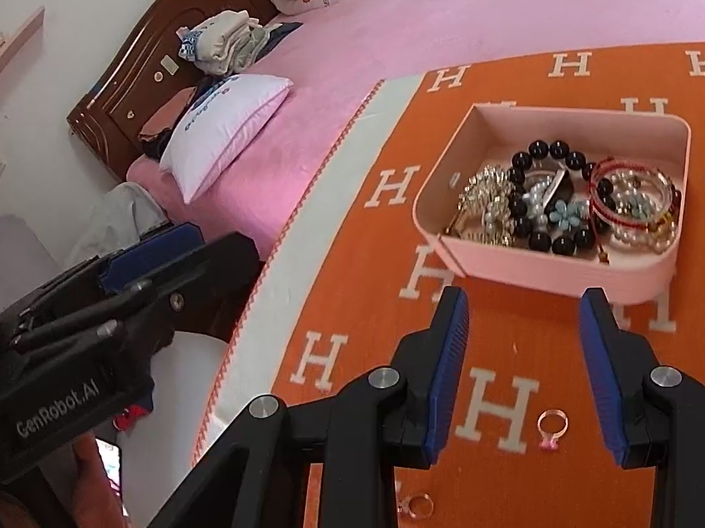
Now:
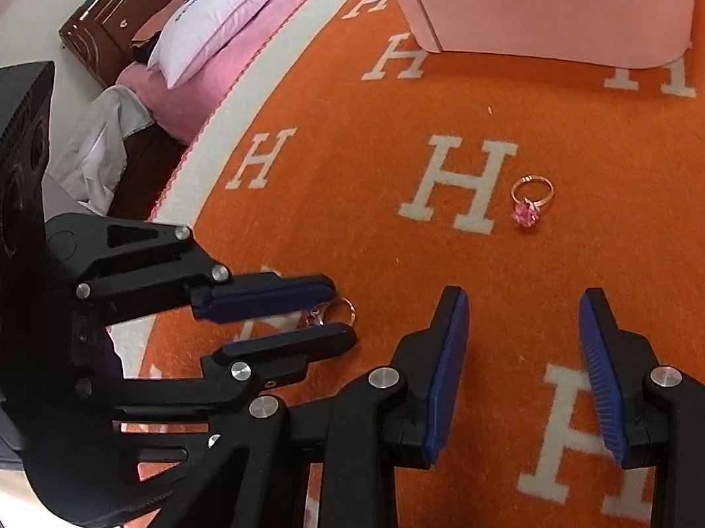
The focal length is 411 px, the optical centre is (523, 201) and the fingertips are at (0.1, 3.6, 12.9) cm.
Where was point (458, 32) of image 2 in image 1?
[479, 266]
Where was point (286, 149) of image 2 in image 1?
[343, 356]
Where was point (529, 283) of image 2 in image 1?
[554, 488]
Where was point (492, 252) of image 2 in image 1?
[527, 467]
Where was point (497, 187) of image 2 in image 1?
[527, 417]
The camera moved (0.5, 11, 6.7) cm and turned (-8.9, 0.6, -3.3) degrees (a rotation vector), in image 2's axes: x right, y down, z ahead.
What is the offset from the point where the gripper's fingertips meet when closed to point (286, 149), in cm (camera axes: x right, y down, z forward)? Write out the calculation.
Match in image 1: (343, 356)
Lens distortion: too large to triangulate
Depth by eye ≈ 25.0 cm
Right of the camera ≈ -16.5 cm
Down from the camera ≈ -3.7 cm
Offset = (right, down, depth) - fingertips = (-16.5, -3.7, 25.0) - (0.1, 3.6, 12.9) = (-16.6, -7.3, 12.1) cm
Between the fingers? no
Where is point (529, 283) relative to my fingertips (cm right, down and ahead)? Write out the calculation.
Match in image 1: (554, 488)
Lens distortion: too large to triangulate
Depth by eye ≈ 16.5 cm
Right of the camera = (x - centre x) × depth / focal length = (529 - 523) × 16.5 / 411 = 0.2 cm
Down from the camera = (y - centre y) × depth / focal length = (283 - 201) × 16.5 / 411 = 3.3 cm
Offset = (right, down, depth) - fingertips = (0.2, 3.3, 16.5) - (0.1, 3.6, 12.9) = (0.1, -0.3, 3.6) cm
Between the fingers? no
